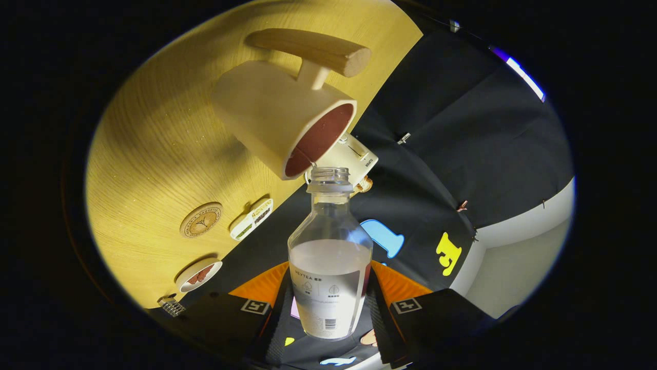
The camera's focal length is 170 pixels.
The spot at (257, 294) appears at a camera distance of 80 mm.
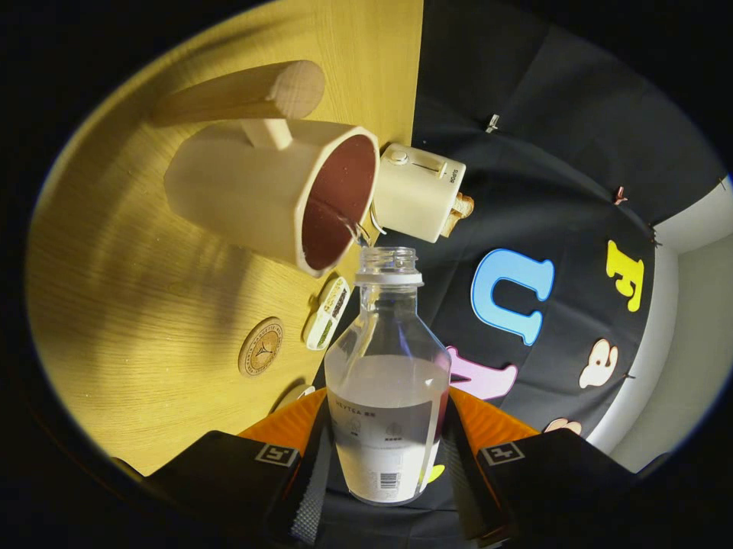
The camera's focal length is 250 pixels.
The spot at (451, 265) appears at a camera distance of 756 mm.
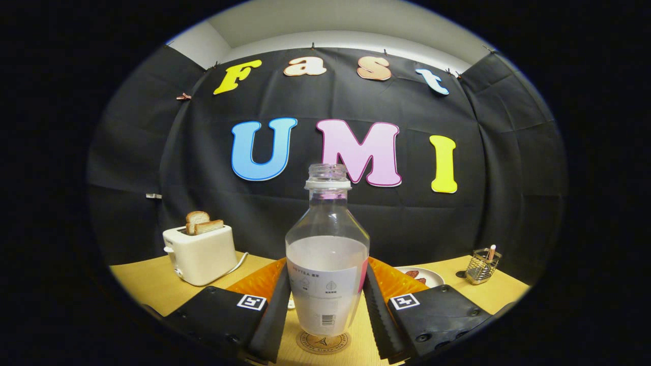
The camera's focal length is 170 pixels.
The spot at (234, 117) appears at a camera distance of 660 mm.
